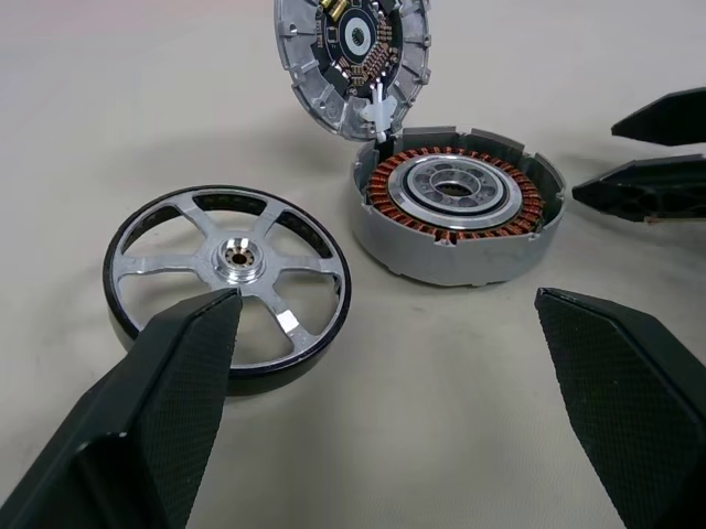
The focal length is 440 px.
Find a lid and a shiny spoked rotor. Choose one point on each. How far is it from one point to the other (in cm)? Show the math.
Lid: at (354, 55), depth ≈ 20.1 cm
Shiny spoked rotor: at (232, 259), depth ≈ 15.2 cm
Difference in the image plane ≈ 10.4 cm
Depth difference = 20.1 - 15.2 = 4.9 cm
Straight-line distance = √(difference in the image plane² + depth difference²) = √(10.4² + 4.9²) = 11.5 cm
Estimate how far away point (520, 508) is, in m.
0.110
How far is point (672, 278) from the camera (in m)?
0.187
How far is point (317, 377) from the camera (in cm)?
14.9
